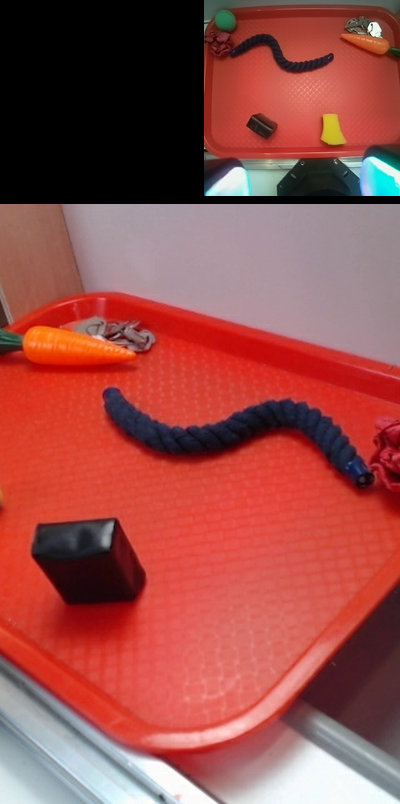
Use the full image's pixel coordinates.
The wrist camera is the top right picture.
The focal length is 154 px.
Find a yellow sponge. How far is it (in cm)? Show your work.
Location: (332, 130)
Endpoints: (333, 113), (333, 145)
Size in the image = 145 - 113 = 32 px
Physical size ≈ 5.7 cm
Distance = focal length × physical size / size in the image = 154 × 5.7 / 32 = 27.4 cm
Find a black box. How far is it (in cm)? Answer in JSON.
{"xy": [261, 125], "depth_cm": 24.9}
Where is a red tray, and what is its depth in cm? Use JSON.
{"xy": [306, 150], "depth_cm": 27.7}
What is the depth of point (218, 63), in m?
0.301
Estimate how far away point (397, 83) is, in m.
0.303
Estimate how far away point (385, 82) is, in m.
0.303
